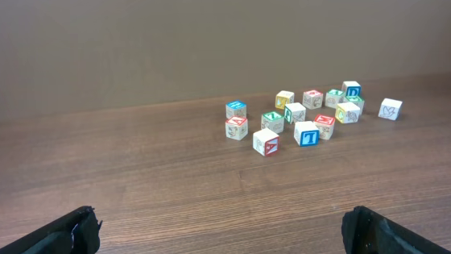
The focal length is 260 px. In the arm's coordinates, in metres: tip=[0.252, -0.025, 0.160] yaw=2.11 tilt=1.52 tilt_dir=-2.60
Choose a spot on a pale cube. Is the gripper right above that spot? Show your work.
Pale cube: pixel (306, 129)
Going straight down, the gripper lands: below the picture
Error right in the picture ~ 0.126 m
Error up in the picture ~ 0.301 m
Picture right, in the arm's axes = (cos(yaw), sin(yaw)) = (cos(2.11), sin(2.11)) = (-0.513, 0.858)
Picture up, in the arm's axes = (-sin(yaw), cos(yaw)) = (-0.858, -0.513)
Move = error right * picture right + error up * picture up = 0.126 * (-0.513, 0.858) + 0.301 * (-0.858, -0.513) = (-0.323, -0.046) m
Target = tip + move = (0.252, -0.025) + (-0.323, -0.046) = (-0.071, -0.071) m
Distance to move = sqrt((-0.323)**2 + (-0.046)**2) = 0.326 m
Lined up (within 0.02 m)? 0.326 >= 0.02, so no
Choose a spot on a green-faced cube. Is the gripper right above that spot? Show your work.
Green-faced cube: pixel (271, 119)
Going straight down, the gripper lands: below the picture
Error right in the picture ~ 0.075 m
Error up in the picture ~ 0.340 m
Picture right, in the arm's axes = (cos(yaw), sin(yaw)) = (cos(2.11), sin(2.11)) = (-0.513, 0.858)
Picture up, in the arm's axes = (-sin(yaw), cos(yaw)) = (-0.858, -0.513)
Move = error right * picture right + error up * picture up = 0.075 * (-0.513, 0.858) + 0.340 * (-0.858, -0.513) = (-0.330, -0.110) m
Target = tip + move = (0.252, -0.025) + (-0.330, -0.110) = (-0.078, -0.135) m
Distance to move = sqrt((-0.330)**2 + (-0.110)**2) = 0.348 m
Lined up (within 0.02 m)? 0.348 >= 0.02, so no
